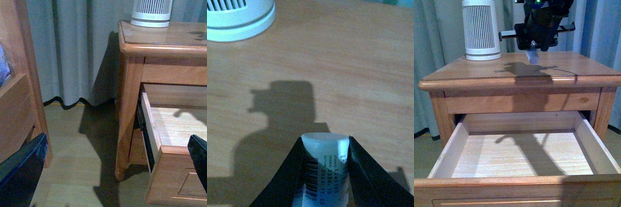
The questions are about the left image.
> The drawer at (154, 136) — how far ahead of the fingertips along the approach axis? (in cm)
13.0 cm
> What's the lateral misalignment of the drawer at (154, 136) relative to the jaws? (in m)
0.073 m right
